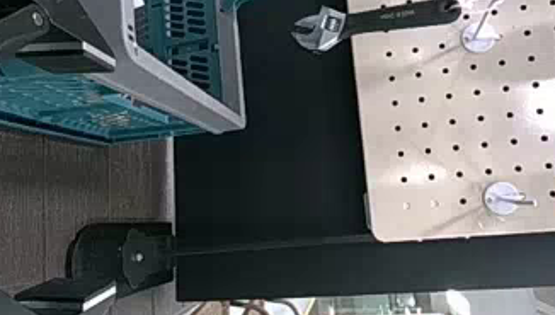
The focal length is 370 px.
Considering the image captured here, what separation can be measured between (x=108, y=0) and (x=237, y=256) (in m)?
0.353

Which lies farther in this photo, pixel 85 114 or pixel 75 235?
pixel 75 235

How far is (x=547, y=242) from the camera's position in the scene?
397 mm

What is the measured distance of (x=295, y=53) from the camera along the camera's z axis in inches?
19.15

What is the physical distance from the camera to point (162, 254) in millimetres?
465

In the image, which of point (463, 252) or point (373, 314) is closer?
point (463, 252)

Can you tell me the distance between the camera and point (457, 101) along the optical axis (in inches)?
16.35

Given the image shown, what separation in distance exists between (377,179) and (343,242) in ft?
0.271

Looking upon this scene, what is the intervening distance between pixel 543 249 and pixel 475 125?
15.6 cm

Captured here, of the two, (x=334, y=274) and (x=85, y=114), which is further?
(x=334, y=274)

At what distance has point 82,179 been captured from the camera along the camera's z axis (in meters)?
0.363

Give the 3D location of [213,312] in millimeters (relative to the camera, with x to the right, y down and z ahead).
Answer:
(-253, 614, 1435)

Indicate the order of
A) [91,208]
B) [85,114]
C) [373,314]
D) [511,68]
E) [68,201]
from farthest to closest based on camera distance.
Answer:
[373,314] → [511,68] → [91,208] → [68,201] → [85,114]

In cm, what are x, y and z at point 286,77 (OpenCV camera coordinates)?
(1.2, -10.3, 48.5)

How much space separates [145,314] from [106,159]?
190mm

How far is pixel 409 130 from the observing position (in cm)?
42.0

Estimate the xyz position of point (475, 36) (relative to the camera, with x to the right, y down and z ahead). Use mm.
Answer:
(221, -135, 415)

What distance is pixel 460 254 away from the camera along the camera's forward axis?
41.3 cm

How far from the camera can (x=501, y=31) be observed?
41.7 centimetres

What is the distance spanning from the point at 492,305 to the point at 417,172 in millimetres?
4281

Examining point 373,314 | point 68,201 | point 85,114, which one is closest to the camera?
point 85,114

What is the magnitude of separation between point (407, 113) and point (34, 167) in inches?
14.75

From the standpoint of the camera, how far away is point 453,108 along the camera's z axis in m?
0.415
